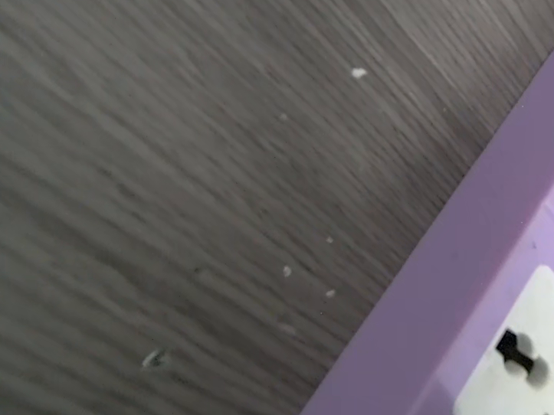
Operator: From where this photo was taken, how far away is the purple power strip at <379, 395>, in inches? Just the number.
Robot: 3.6
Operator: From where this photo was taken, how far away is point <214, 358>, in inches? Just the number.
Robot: 4.2
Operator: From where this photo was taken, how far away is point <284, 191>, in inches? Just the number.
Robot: 4.2
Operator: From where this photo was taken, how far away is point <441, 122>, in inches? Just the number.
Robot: 4.5
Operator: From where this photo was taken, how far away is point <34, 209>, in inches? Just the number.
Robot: 3.8
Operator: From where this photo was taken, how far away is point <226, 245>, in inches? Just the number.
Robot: 4.1
